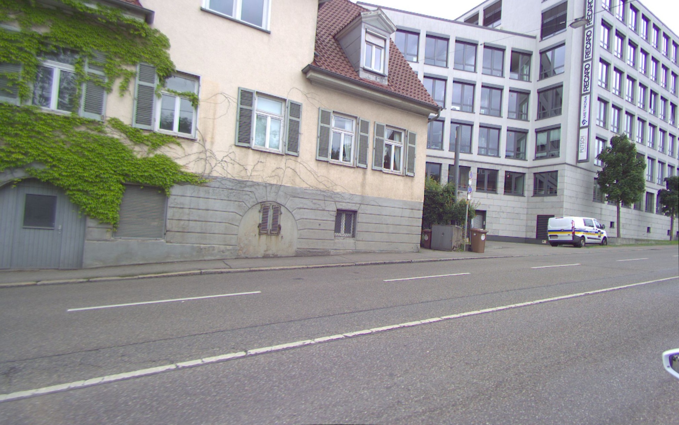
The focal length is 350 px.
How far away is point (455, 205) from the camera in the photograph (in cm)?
1670

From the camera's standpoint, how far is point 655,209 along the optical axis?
3902 centimetres

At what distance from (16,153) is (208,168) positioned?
14.2ft

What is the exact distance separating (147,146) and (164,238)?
2.55m

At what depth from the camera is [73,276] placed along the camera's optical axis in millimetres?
7809

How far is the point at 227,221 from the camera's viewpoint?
1091 cm

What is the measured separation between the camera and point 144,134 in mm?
9685

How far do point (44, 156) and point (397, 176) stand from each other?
11.2 metres

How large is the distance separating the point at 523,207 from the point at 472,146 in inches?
278

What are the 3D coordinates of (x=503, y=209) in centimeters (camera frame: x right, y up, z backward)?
(1424, 47, -3067)

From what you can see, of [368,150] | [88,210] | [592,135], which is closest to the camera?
[88,210]

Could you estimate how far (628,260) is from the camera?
44.0 feet

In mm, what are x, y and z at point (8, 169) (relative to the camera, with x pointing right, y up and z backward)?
(-7939, 1041, -8278)

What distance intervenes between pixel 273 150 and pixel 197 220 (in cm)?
324

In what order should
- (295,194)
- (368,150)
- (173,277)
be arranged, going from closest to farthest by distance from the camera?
(173,277)
(295,194)
(368,150)

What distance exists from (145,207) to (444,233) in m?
12.2

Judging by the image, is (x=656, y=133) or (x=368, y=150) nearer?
(x=368, y=150)

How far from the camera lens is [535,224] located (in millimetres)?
30141

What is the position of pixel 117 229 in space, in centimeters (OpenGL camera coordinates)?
(-616, -39, -955)

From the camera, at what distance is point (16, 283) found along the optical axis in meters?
7.18

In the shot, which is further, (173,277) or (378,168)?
(378,168)

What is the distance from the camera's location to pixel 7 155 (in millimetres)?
8210
